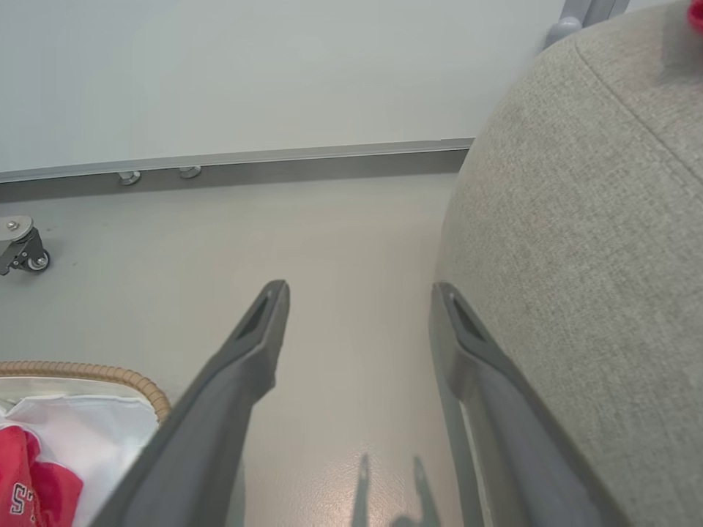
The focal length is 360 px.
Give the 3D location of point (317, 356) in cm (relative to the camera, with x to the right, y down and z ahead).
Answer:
(-4.0, 11.0, 42.6)

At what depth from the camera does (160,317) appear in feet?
1.54

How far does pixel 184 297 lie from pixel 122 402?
8.22 inches

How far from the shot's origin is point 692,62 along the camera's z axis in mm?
137

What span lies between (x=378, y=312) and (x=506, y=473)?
396mm

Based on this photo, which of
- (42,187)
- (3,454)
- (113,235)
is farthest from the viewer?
(42,187)

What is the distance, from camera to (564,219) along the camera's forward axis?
0.15m

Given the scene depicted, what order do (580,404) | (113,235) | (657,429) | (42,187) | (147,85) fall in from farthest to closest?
(42,187) > (113,235) > (147,85) > (580,404) > (657,429)

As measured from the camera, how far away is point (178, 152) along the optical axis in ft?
1.77

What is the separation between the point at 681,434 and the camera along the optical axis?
0.10 metres

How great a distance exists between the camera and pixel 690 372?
103mm

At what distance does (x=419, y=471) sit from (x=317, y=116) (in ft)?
1.49

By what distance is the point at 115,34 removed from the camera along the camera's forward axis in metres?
0.40

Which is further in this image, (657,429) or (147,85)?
(147,85)

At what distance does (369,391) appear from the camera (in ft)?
1.31

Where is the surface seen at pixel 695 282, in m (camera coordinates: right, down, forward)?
(0.106, 0.006, 0.107)

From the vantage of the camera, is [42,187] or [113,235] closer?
[113,235]

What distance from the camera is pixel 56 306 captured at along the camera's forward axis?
491 mm

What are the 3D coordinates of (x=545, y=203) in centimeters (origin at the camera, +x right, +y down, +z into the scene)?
(8.9, -2.8, 16.4)

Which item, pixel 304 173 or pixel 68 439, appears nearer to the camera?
pixel 68 439

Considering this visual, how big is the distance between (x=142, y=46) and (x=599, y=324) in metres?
0.53

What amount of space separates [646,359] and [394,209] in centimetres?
46.1

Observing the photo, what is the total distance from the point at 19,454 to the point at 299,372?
0.26m
